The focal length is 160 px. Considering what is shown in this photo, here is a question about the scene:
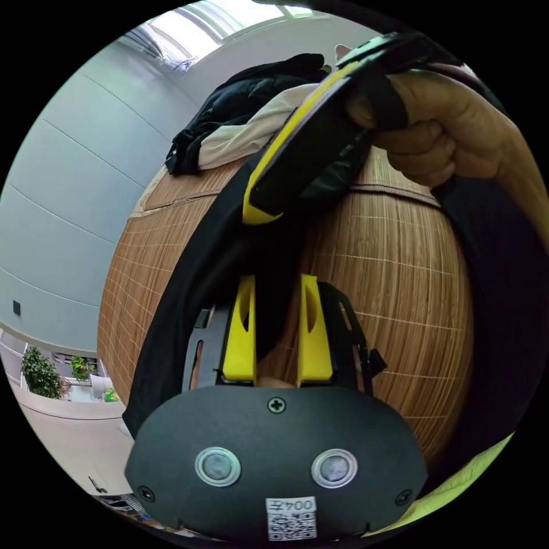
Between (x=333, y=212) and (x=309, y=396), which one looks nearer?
(x=309, y=396)

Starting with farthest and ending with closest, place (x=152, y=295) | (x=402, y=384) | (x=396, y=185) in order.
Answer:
1. (x=152, y=295)
2. (x=396, y=185)
3. (x=402, y=384)

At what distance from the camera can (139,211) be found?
66.0cm

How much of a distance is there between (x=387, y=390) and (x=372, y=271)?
169 mm

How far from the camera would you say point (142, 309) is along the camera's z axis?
16.10 inches

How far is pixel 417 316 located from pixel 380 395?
0.12 metres

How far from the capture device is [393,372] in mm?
160

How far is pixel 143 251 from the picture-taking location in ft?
1.67

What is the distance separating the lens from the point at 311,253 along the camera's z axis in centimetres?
24.9

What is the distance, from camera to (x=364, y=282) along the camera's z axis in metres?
0.21

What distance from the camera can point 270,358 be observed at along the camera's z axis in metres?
0.23

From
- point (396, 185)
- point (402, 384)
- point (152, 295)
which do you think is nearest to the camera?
point (402, 384)

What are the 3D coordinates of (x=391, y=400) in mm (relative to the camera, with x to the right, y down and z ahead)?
(155, 165, 149)

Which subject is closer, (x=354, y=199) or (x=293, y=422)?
(x=293, y=422)

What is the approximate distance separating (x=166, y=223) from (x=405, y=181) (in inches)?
26.99

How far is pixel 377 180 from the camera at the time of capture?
22.8cm

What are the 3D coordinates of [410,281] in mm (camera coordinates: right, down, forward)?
(187, 3, 182)

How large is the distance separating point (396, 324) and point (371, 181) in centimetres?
24.4

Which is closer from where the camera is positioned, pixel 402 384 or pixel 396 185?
pixel 402 384

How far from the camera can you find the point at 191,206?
0.42 metres

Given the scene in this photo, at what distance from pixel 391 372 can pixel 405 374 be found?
0.02m

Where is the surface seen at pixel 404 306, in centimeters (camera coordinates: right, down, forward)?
(17.3, 3.6, 17.8)

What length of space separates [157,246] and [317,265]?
526mm
